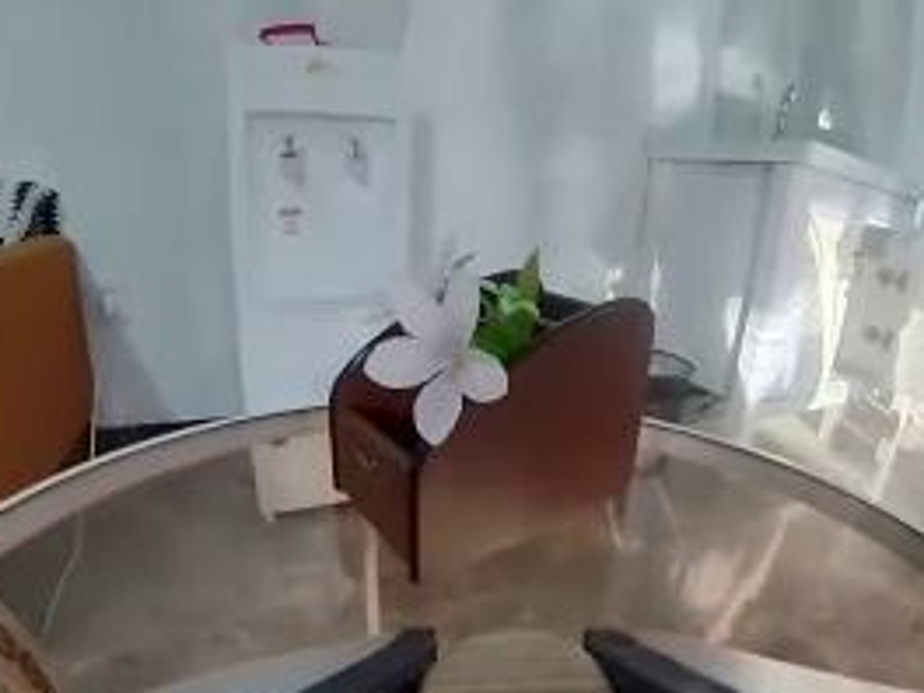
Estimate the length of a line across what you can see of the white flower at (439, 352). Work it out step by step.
True size ~ 6.2 cm
Opposite edges: (394, 292), (475, 401)
Size in pixels = sqrt((475 - 394)**2 + (401 - 292)**2) = 136 px
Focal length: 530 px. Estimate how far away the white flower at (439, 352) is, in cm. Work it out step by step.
Distance from the camera = focal length * true size / size in pixels = 530 * 6.2 / 136 = 24.2 cm
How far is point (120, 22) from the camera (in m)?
0.817
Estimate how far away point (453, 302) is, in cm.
23.1
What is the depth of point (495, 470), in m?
0.257
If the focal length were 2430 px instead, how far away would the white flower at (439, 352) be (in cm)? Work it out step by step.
Distance from the camera = focal length * true size / size in pixels = 2430 * 6.2 / 136 = 110.8 cm
